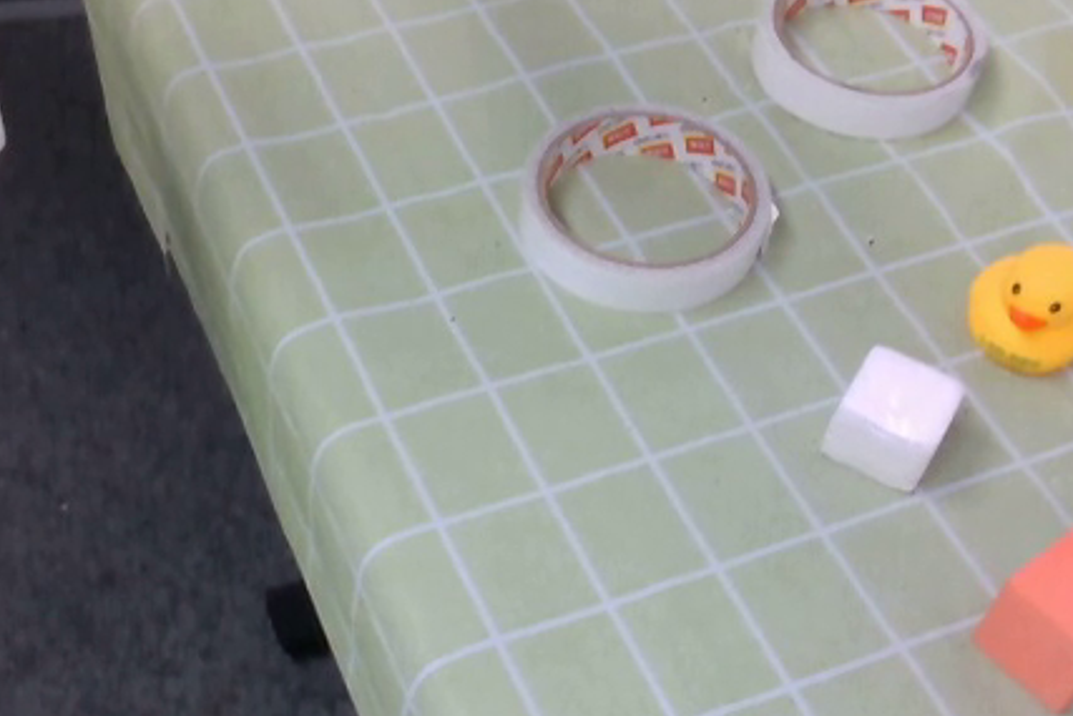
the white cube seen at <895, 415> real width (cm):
3
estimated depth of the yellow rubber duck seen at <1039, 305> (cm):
53
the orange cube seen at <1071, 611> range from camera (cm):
46
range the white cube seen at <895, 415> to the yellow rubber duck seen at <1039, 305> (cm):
7
